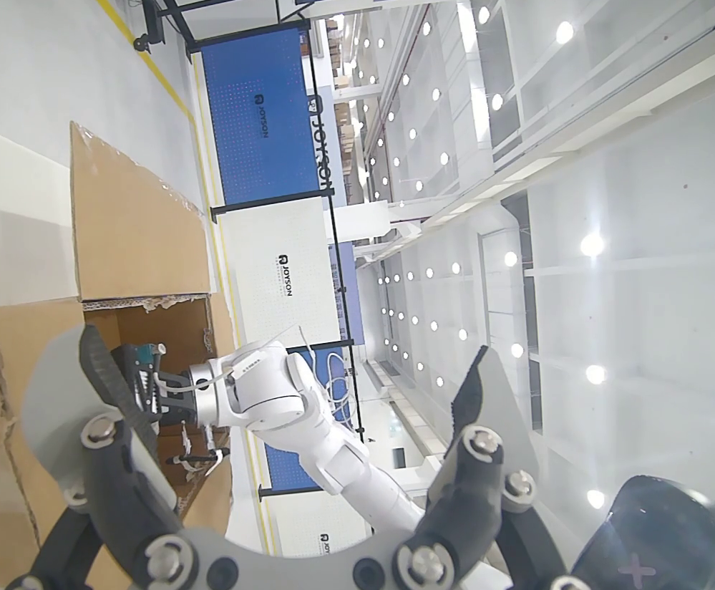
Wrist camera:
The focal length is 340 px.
**Question:** From the camera's viewpoint, is the box at (137, 237) closer in than the spot at (574, 92)? Answer yes or no.
**Answer:** Yes.

**Question:** From the camera's viewpoint, is the spot at (429, 439) closer in than the spot at (454, 17)? Answer yes or no.
**Answer:** No.

**Question:** From the camera's viewpoint, is the spot at (68, 47) closer in than the spot at (12, 130)? Answer yes or no.
**Answer:** No.

**Question:** From the camera's viewpoint, is the spot at (188, 394) closer in than the spot at (534, 158)? Answer yes or no.
**Answer:** Yes.

**Question:** Please compute the straight-line distance between the spot at (454, 17) and the box at (137, 237). I need it in centimetres. No need to be exact. Say it as you would aloud.
**Answer:** Six hundred seventy-three centimetres.

**Question:** Could you tell me how far apart the spot at (12, 130) and the spot at (68, 47) really are? I need it in centimetres. No need to be exact. Say it as you would aloud.
**Answer:** Sixty-six centimetres.

